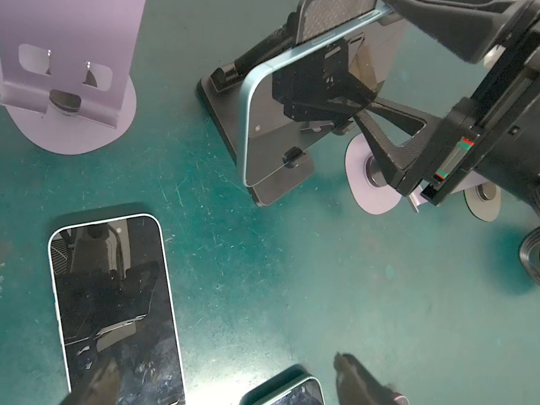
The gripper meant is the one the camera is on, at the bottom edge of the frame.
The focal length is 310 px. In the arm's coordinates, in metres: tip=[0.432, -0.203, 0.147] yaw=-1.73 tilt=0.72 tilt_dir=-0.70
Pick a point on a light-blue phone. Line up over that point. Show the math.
Light-blue phone: at (259, 128)
Where the gripper would land: (144, 306)
Error right in the image ≈ 0.040 m
Error up in the image ≈ 0.096 m
Image right, in the arm's axes = (cos(yaw), sin(yaw)) = (cos(-1.73), sin(-1.73)) = (-0.159, -0.987)
Image up, in the arm's axes = (-sin(yaw), cos(yaw)) = (0.987, -0.159)
Move = error right × image right + error up × image up = 0.040 × (-0.159, -0.987) + 0.096 × (0.987, -0.159) = (0.088, -0.055) m
New position = tip + move = (0.432, -0.203) + (0.088, -0.055) = (0.520, -0.258) m
Distance to move = √(0.088² + (-0.055)²) = 0.104 m
Already lined up (within 0.02 m)? 0.104 ≥ 0.02, so no
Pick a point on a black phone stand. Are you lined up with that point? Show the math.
Black phone stand: at (219, 97)
Where the gripper would land: (144, 306)
Error right in the image ≈ 0.056 m
Error up in the image ≈ 0.153 m
Image right, in the arm's axes = (cos(yaw), sin(yaw)) = (cos(-1.73), sin(-1.73)) = (-0.159, -0.987)
Image up, in the arm's axes = (-sin(yaw), cos(yaw)) = (0.987, -0.159)
Move = error right × image right + error up × image up = 0.056 × (-0.159, -0.987) + 0.153 × (0.987, -0.159) = (0.142, -0.080) m
New position = tip + move = (0.432, -0.203) + (0.142, -0.080) = (0.574, -0.283) m
Distance to move = √(0.142² + (-0.080)²) = 0.163 m
Lined up (within 0.02 m)? 0.163 ≥ 0.02, so no
